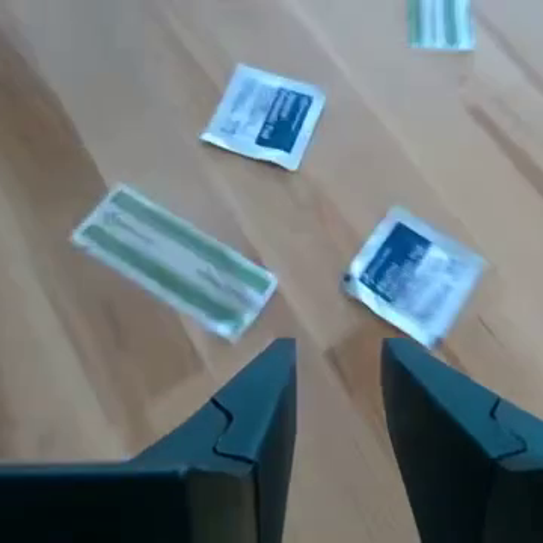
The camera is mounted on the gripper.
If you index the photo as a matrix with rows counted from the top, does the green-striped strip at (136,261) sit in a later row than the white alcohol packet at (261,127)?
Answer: yes
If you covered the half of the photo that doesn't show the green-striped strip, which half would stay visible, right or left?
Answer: left
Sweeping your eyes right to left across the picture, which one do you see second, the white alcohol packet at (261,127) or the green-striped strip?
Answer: the green-striped strip
